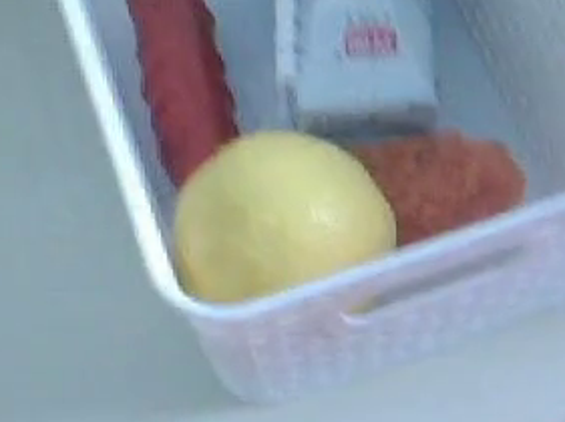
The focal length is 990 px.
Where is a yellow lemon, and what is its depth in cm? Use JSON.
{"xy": [280, 212], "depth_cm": 27.0}
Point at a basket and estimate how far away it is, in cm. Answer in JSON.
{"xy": [557, 65], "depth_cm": 30.9}
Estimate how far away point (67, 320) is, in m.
0.338
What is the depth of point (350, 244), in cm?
27.1
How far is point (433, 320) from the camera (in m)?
0.297
